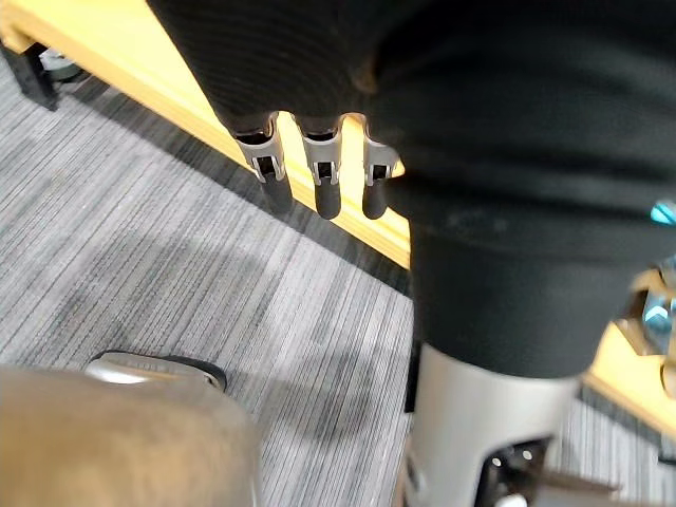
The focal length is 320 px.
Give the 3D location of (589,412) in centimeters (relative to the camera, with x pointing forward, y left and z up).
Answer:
(87.5, -67.2, -40.8)

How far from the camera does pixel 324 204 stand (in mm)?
163

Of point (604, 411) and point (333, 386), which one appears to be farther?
point (604, 411)

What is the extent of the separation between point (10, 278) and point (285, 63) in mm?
585

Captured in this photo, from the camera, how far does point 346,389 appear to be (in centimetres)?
59.1

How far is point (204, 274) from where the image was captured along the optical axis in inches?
21.37

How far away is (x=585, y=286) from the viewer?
5.2cm

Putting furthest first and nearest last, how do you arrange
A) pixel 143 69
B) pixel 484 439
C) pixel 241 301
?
1. pixel 241 301
2. pixel 143 69
3. pixel 484 439

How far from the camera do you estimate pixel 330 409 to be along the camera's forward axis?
56.7 centimetres

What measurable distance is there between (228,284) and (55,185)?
0.295 m

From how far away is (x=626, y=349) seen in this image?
672 mm

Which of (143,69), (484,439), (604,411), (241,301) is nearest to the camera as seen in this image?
(484,439)

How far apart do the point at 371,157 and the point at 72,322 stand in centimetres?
53.0

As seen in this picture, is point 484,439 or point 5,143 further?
point 5,143

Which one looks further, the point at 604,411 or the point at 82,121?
the point at 604,411

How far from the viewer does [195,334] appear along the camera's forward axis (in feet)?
1.684

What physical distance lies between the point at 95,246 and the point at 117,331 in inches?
5.31

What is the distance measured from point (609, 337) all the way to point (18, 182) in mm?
1083

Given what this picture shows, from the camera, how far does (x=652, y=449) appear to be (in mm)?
973

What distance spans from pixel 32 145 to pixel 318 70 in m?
0.652

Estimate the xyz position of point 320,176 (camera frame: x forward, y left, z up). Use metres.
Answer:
(0.147, 0.012, 0.041)

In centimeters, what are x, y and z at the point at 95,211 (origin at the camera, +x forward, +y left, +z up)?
(50.0, 39.4, 8.3)

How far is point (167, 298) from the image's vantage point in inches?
20.09
